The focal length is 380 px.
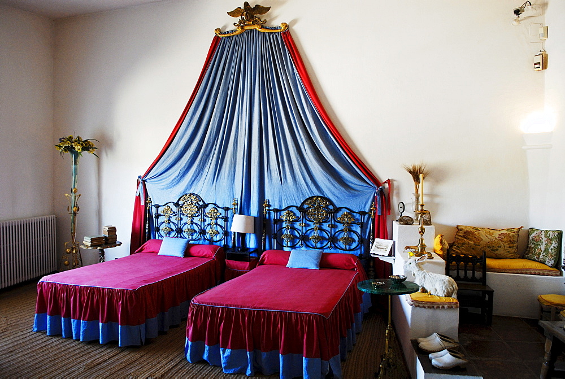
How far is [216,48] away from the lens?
520 centimetres

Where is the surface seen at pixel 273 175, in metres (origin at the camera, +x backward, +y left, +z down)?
(-4.87, 0.11, -0.18)

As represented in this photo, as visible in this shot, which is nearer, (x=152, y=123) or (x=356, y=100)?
(x=356, y=100)

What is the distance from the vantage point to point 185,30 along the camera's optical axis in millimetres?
5383

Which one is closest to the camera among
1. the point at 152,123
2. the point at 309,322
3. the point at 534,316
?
the point at 309,322

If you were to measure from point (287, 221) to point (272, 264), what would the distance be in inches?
22.8

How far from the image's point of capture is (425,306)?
9.92 feet

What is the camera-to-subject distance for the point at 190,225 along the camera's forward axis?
5254 mm

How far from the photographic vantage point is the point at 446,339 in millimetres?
2895

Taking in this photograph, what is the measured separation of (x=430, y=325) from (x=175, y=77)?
4.47 m

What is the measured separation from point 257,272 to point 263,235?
0.79m

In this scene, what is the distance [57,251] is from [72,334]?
2.83 m

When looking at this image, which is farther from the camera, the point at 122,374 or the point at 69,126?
the point at 69,126

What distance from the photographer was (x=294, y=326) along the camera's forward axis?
2.93m

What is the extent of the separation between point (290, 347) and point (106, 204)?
160 inches

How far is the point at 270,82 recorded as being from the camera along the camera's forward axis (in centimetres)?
495

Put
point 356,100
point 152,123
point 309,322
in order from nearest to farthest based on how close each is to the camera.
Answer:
point 309,322
point 356,100
point 152,123

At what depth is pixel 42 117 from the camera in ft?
19.3

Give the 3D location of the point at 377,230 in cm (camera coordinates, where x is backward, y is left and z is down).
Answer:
(-455, -113, 48)

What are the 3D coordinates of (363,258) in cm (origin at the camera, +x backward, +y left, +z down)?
(-457, -96, 82)

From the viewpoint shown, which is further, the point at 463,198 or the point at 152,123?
the point at 152,123

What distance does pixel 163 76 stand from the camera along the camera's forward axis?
5.49 metres

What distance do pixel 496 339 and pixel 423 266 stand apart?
0.87 m
